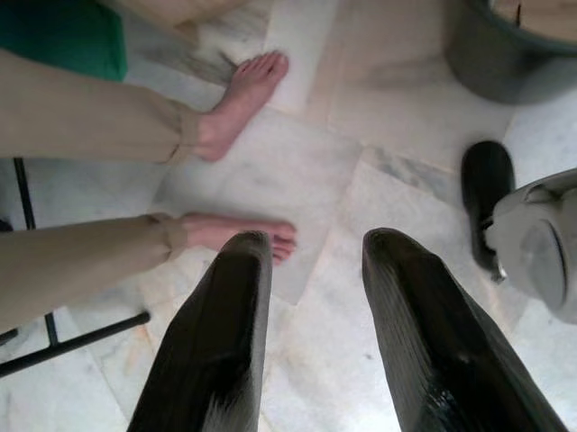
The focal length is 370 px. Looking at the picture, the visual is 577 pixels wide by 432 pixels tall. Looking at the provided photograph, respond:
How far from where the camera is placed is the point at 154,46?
29.85 inches

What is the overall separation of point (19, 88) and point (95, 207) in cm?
52.5

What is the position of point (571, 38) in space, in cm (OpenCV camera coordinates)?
(25.1, -16.0, 31.5)

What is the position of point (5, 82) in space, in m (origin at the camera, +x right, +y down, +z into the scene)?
(-0.284, -0.136, 0.358)

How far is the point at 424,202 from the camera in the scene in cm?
59.5

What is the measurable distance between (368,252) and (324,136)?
572 millimetres

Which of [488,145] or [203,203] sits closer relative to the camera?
[488,145]

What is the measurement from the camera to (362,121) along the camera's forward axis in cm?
61.9

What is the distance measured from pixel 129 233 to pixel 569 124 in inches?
26.78

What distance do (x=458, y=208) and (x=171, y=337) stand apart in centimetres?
59.5

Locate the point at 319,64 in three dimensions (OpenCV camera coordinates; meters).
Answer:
(0.054, -0.274, 0.637)

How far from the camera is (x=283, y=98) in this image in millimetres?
663

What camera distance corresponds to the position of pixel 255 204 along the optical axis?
69.2cm

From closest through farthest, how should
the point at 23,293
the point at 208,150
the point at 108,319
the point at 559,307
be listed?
the point at 559,307
the point at 23,293
the point at 208,150
the point at 108,319

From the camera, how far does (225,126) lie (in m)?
0.633

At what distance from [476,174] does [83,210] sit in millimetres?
844

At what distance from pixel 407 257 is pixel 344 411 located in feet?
2.247

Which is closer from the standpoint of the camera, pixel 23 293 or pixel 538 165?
pixel 23 293

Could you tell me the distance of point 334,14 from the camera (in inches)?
24.42

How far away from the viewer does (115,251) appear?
0.512 meters

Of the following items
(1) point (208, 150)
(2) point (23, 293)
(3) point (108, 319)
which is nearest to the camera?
(2) point (23, 293)

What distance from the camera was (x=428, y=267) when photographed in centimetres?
7.1
